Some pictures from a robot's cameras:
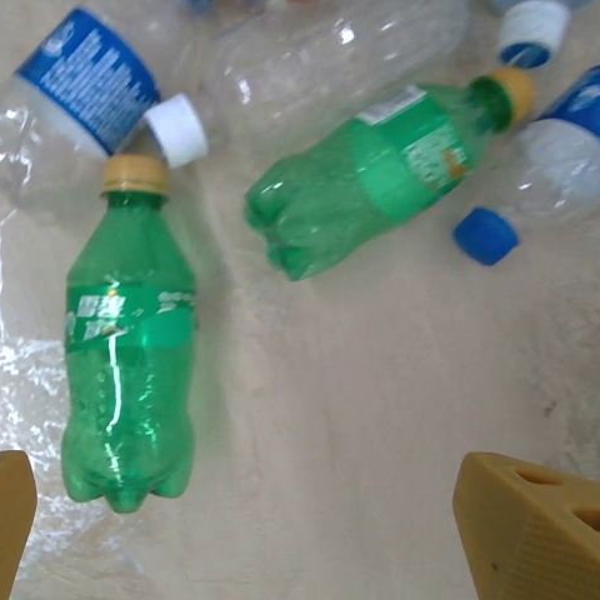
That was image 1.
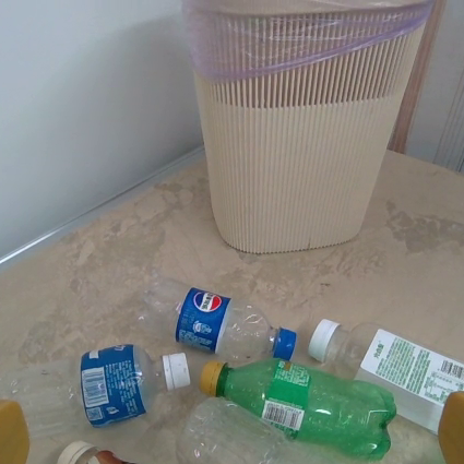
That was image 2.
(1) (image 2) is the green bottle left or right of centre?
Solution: right
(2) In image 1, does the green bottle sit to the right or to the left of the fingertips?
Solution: left
